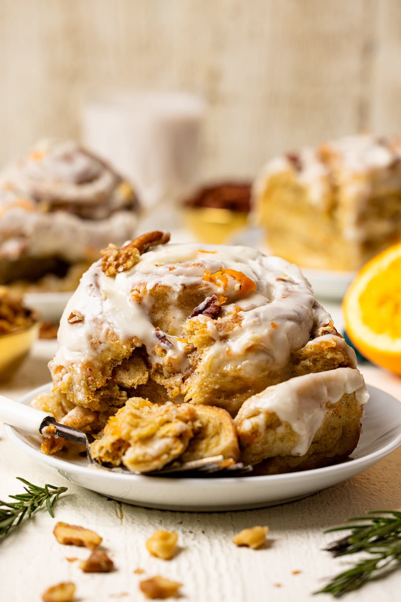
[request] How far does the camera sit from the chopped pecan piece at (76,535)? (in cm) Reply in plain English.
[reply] In this image, the depth of the chopped pecan piece at (76,535) is roughly 31.3 cm.
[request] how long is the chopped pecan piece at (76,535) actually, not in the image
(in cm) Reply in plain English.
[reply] Along its longest axis, the chopped pecan piece at (76,535) measures 1.4 cm.
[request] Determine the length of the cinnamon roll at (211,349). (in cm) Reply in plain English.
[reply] The object referred to as the cinnamon roll at (211,349) is roughly 9.9 cm long.
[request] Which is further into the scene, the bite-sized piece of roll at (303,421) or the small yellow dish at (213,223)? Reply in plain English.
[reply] Comparing the small yellow dish at (213,223) and the bite-sized piece of roll at (303,421), the more distant object is the small yellow dish.
